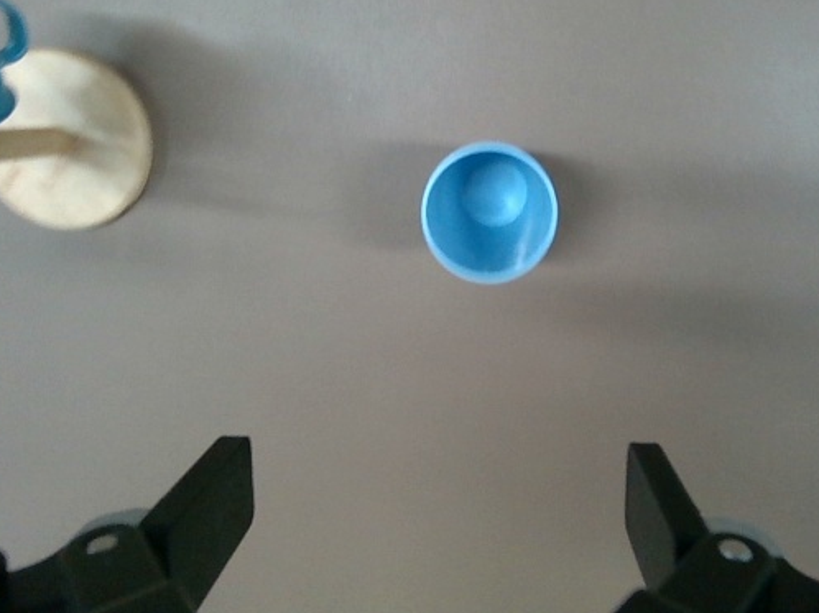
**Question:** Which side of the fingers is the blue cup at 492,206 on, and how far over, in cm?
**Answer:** 1.9 cm to the right

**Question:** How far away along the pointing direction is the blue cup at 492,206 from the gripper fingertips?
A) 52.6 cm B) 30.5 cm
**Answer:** B

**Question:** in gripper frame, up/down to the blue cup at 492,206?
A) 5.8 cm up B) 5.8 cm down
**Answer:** A

